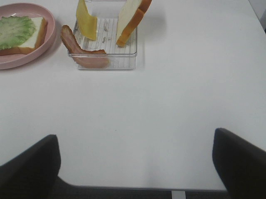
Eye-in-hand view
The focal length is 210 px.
Pick the farther one: the surface at [232, 98] or the surface at [226, 41]. Answer: The surface at [226, 41]
The plate at [24, 60] is how far from the camera in inches? Answer: 16.7 inches
Depth-wise, which is further back, the surface at [147, 192] or the surface at [224, 58]? Answer: The surface at [224, 58]
